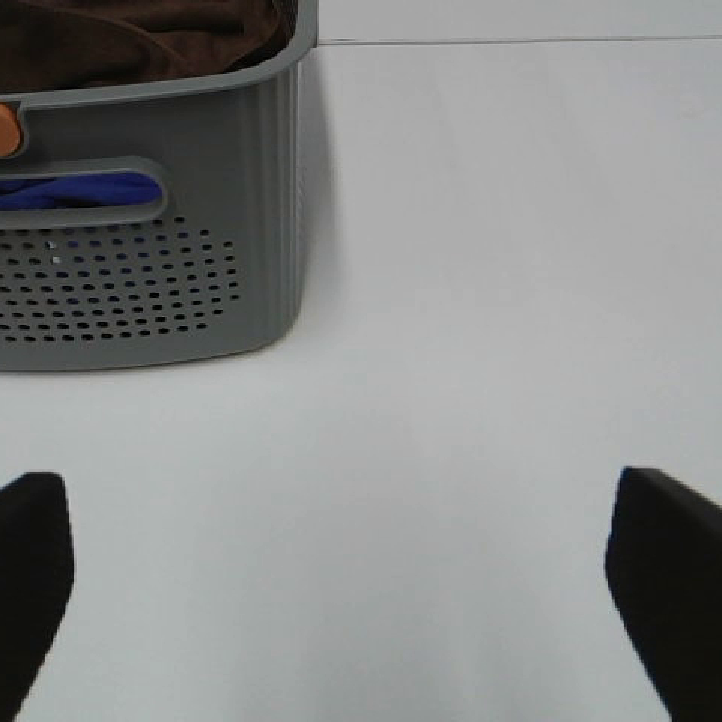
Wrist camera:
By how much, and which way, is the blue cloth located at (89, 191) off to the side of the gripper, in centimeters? Left by 11.2 cm.
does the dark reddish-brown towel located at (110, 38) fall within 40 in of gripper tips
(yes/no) Yes.
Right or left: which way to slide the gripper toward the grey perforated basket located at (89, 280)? Left.
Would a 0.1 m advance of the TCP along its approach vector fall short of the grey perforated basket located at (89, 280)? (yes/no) Yes.
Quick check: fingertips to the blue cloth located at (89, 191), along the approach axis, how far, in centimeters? 24.5 cm.
